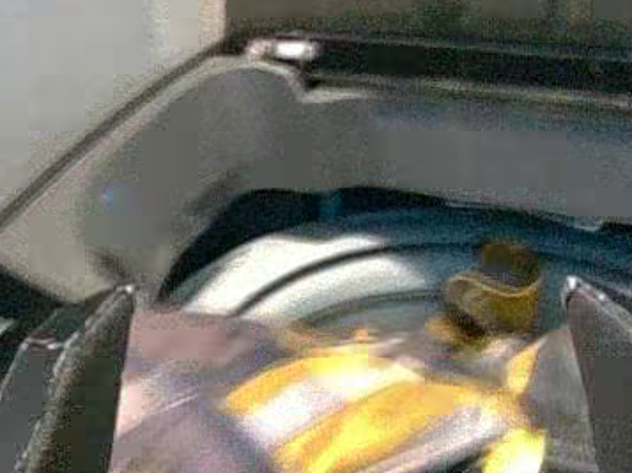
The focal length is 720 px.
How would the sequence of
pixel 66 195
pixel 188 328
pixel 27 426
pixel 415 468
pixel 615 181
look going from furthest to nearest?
1. pixel 615 181
2. pixel 66 195
3. pixel 188 328
4. pixel 415 468
5. pixel 27 426

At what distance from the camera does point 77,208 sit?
0.301 meters

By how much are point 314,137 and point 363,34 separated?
0.072 metres

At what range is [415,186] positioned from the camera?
470mm

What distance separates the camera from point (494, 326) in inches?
19.98

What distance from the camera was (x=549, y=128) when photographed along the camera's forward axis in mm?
430

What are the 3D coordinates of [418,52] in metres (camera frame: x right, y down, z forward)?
(0.064, -0.114, 0.446)

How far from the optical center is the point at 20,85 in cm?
51.7

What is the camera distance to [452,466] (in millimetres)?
181

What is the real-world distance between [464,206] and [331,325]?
0.121m

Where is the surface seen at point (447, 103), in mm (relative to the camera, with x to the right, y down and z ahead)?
(80, -82, 443)

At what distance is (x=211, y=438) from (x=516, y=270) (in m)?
0.346

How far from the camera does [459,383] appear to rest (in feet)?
0.661

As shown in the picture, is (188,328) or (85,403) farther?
(188,328)

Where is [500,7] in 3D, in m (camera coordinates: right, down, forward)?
(0.109, -0.136, 0.430)

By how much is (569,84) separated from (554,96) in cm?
1.0

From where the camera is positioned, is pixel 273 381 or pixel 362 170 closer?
pixel 273 381

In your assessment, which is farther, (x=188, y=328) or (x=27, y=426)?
(x=188, y=328)

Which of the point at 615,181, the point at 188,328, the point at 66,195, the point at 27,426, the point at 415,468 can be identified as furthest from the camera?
the point at 615,181

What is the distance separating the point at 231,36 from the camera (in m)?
0.469

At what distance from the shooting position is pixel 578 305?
4.33 inches

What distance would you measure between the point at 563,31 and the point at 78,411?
0.407 metres

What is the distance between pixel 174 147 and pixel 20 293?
16.6cm
